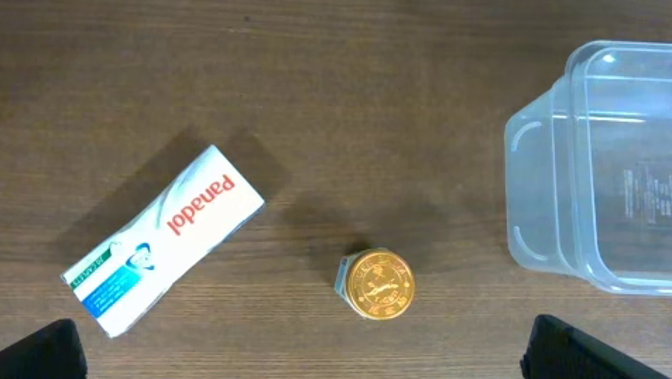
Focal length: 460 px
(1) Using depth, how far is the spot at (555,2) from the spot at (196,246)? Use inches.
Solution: about 13.0 in
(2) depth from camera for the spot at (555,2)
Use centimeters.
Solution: about 36.8 cm
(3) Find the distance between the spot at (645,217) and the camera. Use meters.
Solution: about 0.346 m
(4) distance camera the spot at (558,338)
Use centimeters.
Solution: about 8.7 cm
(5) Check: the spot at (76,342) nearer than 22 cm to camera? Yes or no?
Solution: yes
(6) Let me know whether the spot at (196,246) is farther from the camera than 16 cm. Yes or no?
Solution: yes
